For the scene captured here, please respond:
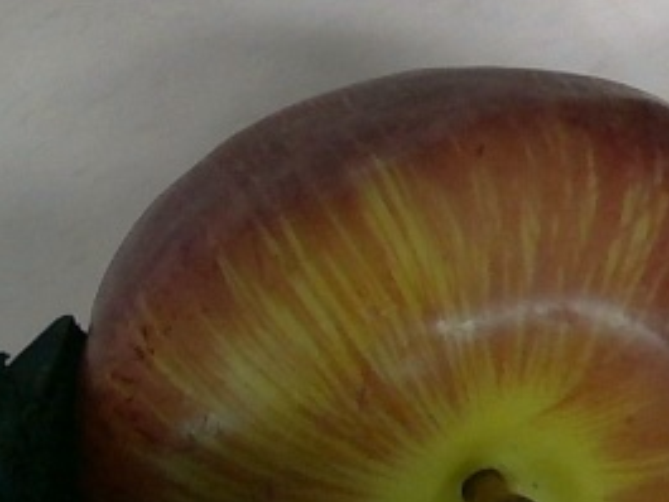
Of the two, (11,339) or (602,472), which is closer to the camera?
(602,472)

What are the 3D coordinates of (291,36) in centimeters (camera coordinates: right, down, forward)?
(-0.7, -3.7, 17.1)

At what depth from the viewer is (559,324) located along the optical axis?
7.9 centimetres

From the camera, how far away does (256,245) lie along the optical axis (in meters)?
0.082

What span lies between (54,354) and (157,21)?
0.090 m

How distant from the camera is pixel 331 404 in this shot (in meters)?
0.079

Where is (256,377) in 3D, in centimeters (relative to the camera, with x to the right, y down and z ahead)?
(-0.6, 1.0, 7.9)

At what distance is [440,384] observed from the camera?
0.079 meters

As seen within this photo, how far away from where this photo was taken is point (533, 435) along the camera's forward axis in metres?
0.081

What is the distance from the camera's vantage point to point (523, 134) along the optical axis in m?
0.083

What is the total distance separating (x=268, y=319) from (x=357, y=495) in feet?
0.050

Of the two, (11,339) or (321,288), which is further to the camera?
(11,339)

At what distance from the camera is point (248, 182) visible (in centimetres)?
8.6

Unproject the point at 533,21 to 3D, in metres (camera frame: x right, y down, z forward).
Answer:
(0.036, -0.041, 0.177)

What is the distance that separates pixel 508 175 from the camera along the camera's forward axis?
0.265 ft

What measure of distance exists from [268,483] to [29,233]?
0.318ft

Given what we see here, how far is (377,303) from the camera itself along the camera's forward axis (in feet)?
0.258

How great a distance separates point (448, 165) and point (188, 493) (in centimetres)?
3.3

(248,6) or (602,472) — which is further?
(248,6)
